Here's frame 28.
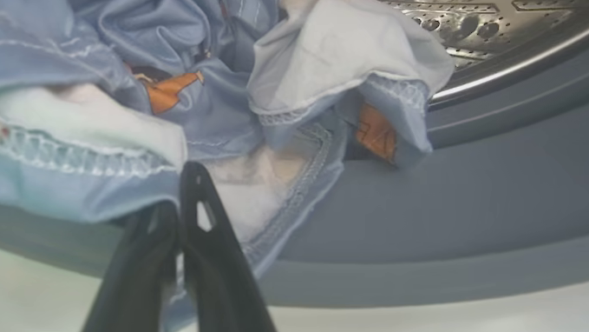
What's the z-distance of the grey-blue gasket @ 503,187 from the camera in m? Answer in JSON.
{"result_m": 0.166}

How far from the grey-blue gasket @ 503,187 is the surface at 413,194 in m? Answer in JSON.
{"result_m": 0.028}

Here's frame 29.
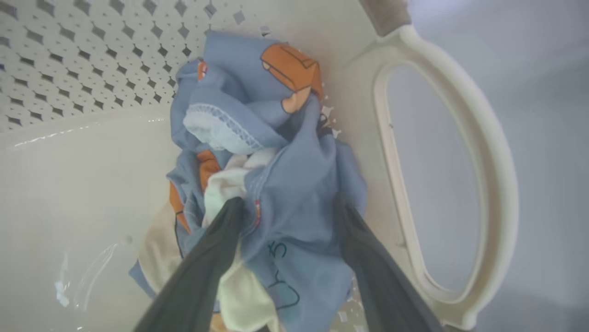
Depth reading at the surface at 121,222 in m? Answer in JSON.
{"result_m": 0.176}

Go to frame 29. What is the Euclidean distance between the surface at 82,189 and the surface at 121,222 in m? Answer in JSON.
{"result_m": 0.039}

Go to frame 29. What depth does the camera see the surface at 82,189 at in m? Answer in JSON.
{"result_m": 0.170}

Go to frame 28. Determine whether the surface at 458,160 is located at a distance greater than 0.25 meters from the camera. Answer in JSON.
{"result": false}

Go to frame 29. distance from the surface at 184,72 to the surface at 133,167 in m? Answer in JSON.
{"result_m": 0.089}

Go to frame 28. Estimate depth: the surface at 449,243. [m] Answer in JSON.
{"result_m": 0.159}

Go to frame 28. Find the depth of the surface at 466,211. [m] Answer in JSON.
{"result_m": 0.165}

